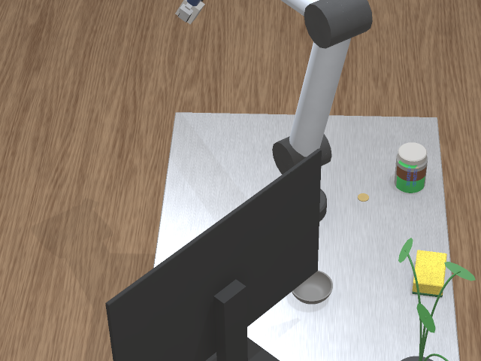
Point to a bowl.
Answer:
[314, 289]

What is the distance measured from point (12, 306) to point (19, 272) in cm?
12.3

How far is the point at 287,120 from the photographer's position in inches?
117.81

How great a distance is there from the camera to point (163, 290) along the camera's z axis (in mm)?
2090

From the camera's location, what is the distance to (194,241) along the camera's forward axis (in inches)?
82.41

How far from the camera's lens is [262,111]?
3.991 meters

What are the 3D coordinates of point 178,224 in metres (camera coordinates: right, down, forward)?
(-0.133, 0.094, 2.745)

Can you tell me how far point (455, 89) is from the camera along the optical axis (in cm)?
405.6

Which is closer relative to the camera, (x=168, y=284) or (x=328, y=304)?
(x=168, y=284)

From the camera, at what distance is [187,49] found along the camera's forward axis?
4237 mm

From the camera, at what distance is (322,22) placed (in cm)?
228.3

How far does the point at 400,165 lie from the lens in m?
2.755

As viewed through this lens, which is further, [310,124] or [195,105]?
[195,105]

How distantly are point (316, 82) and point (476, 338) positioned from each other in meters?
1.157

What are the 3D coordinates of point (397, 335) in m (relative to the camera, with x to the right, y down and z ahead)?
(0.307, 0.304, 2.505)

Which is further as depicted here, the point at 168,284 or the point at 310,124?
the point at 310,124

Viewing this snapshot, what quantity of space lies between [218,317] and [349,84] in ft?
6.422

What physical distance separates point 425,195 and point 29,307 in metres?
1.183
